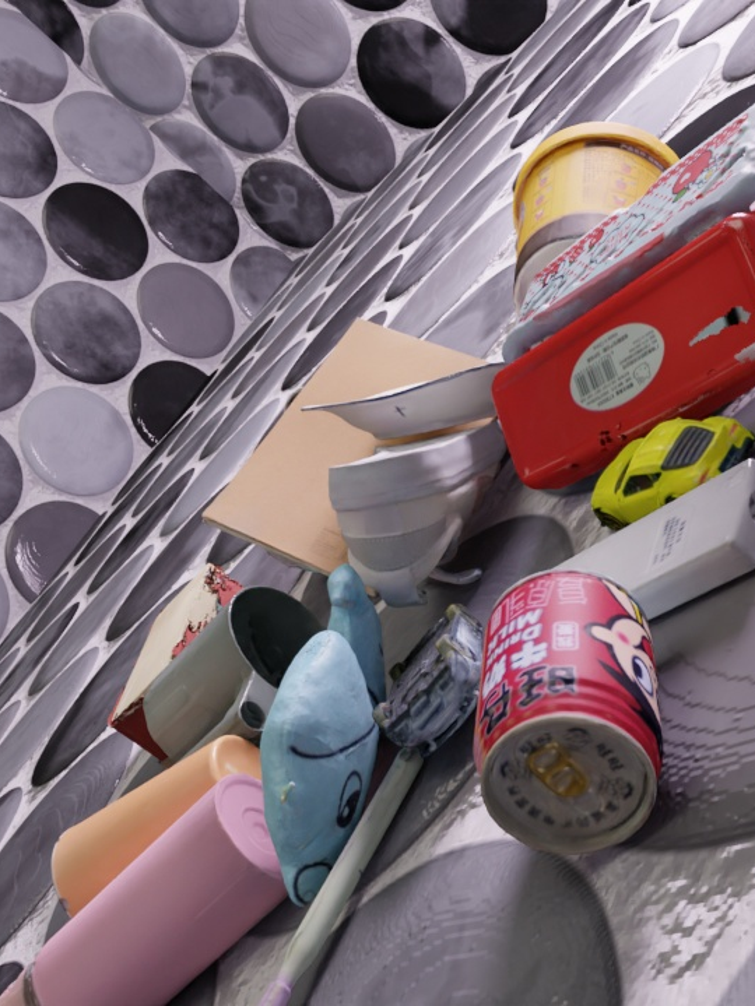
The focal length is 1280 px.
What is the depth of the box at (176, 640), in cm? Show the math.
Opposite edges: (216, 565), (136, 744)
Real size ≈ 15.6 cm
Size in pixels = √((216 - 136)² + (744 - 565)²) = 196 px
Distance = focal length × real size / size in pixels = 1280 × 15.6 / 196 = 101.9 cm
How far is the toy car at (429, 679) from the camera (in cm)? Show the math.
Opposite edges: (483, 629), (392, 743)
Real size ≈ 7.2 cm
Size in pixels = √((483 - 392)² + (743 - 629)²) = 146 px
Distance = focal length × real size / size in pixels = 1280 × 7.2 / 146 = 63.1 cm
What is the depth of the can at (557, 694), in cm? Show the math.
Opposite edges: (568, 570), (568, 855)
Real size ≈ 10.5 cm
Size in pixels = 855 - 570 = 285 px
Distance = focal length × real size / size in pixels = 1280 × 10.5 / 285 = 47.2 cm
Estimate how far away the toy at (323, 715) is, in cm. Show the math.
Opposite edges: (360, 577), (286, 894)
Real size ≈ 15.9 cm
Size in pixels = √((360 - 286)² + (894 - 577)²) = 326 px
Distance = focal length × real size / size in pixels = 1280 × 15.9 / 326 = 62.4 cm
